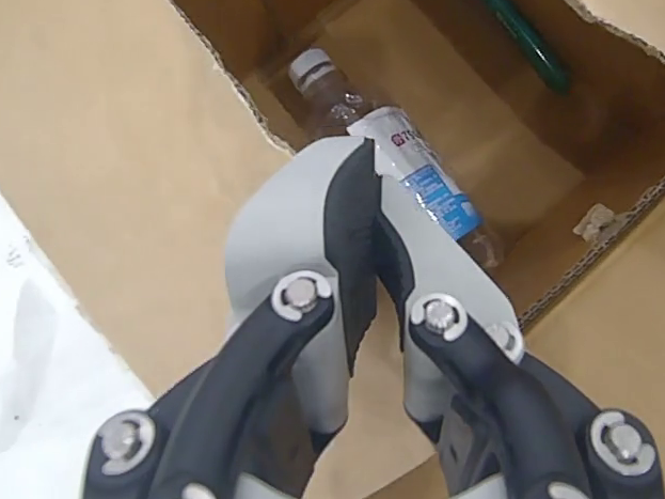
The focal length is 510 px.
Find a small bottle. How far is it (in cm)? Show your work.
Position in the image: (341, 109)
Opposite edges: (289, 69), (482, 219)
Apparent size = sqrt((482 - 289)**2 + (219 - 69)**2) = 244 px
Real size ~ 15.7 cm
Depth = focal length * real size / apparent size = 510 * 15.7 / 244 = 32.8 cm
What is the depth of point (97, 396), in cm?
33.9
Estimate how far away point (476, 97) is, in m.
0.370
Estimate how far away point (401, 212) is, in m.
0.117
